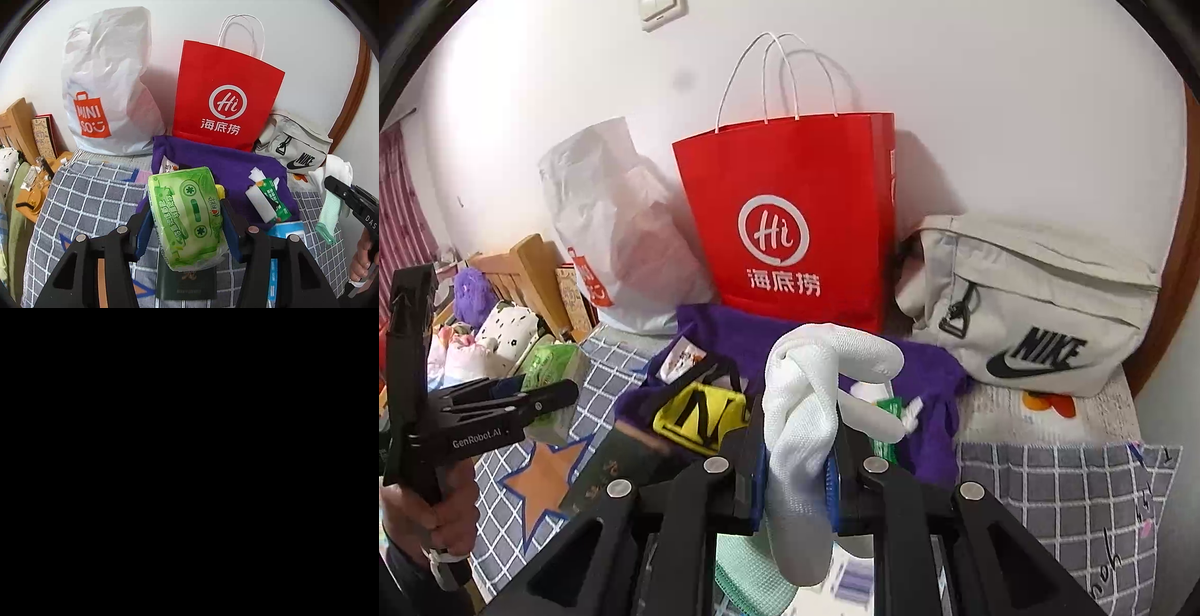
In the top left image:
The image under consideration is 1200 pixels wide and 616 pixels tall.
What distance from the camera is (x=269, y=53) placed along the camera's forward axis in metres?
0.28

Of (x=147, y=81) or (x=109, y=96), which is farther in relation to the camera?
(x=147, y=81)

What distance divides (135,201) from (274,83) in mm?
387

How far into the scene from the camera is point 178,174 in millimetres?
112

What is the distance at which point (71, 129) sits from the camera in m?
0.26

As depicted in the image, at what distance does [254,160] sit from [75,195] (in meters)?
0.46

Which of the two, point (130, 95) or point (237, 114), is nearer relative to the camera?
point (130, 95)

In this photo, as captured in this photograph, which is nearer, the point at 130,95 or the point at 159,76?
the point at 130,95

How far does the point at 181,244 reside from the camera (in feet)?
0.29

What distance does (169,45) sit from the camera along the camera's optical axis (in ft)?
0.93

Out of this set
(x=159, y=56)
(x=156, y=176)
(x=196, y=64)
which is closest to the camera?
(x=156, y=176)

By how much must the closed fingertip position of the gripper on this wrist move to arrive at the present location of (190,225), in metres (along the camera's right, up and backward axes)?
(0.002, -0.007, 0.036)

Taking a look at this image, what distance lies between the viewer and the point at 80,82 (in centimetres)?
16.8

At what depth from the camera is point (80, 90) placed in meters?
0.18

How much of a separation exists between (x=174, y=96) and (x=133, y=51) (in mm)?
226

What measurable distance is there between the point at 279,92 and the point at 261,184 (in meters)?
0.30

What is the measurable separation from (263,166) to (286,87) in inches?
11.02

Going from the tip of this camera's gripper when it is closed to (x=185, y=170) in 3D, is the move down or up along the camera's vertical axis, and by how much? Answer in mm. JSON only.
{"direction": "up", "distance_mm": 30}

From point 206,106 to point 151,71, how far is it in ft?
0.63

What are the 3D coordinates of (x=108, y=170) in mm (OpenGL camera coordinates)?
(-179, -15, -299)

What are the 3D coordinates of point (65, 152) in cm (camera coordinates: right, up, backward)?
(-59.3, 5.6, -52.4)

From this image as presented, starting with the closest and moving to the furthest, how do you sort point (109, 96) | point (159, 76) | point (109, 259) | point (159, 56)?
point (109, 259)
point (109, 96)
point (159, 56)
point (159, 76)

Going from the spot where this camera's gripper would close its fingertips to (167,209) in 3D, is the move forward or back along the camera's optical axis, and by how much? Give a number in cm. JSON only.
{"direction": "back", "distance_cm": 3.4}

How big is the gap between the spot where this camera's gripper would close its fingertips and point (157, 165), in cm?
17.6

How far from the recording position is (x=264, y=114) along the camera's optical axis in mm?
300

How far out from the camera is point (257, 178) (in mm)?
346

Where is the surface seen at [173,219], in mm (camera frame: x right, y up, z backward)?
(-10, -37, -94)
